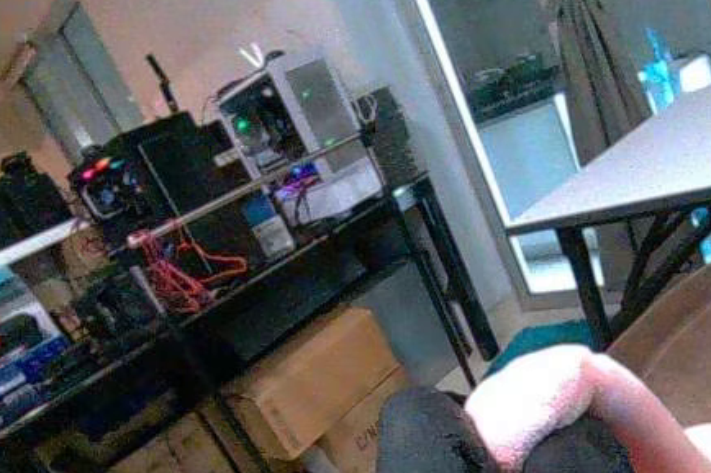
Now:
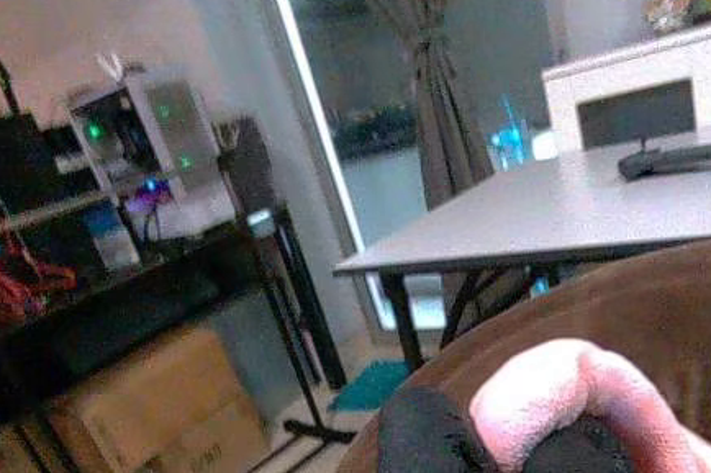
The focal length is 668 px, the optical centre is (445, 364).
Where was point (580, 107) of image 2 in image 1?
out of view
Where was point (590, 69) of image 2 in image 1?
out of view
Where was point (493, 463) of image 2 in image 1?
on the gripper
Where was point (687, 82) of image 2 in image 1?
out of view
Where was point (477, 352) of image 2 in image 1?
[701, 302]
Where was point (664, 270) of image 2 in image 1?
out of view
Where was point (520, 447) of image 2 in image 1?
moved
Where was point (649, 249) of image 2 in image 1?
out of view
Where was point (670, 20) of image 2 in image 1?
out of view
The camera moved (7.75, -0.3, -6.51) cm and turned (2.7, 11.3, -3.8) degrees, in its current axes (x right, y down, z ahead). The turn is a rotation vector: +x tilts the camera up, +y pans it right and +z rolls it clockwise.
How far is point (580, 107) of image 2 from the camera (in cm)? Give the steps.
Match in image 1: out of view, so can't triangulate
Depth ≈ 134.1 cm
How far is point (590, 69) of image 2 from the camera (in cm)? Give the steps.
Match in image 1: out of view, so can't triangulate
Depth ≈ 129.5 cm
